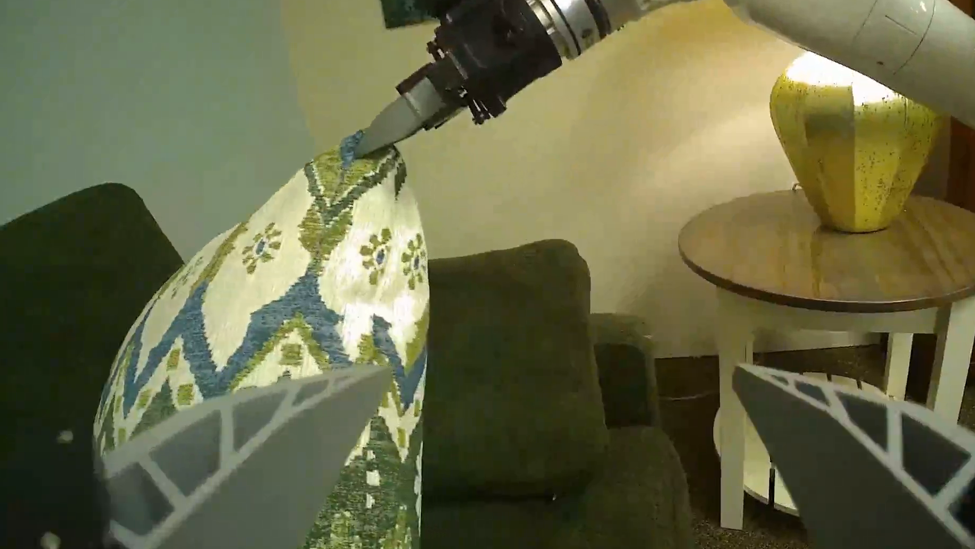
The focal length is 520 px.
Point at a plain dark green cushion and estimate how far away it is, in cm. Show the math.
Pixel: (511, 393)
Edge pixels: (500, 251), (518, 496)
Apparent span = √((518 − 500)² + (496 − 251)²) = 246 px
True span ≈ 27.3 cm
Distance from the camera = focal length × true span ÷ apparent span = 520 × 27.3 ÷ 246 = 57.7 cm
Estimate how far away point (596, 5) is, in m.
0.364
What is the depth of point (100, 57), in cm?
89.5
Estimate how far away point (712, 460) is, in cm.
127.7
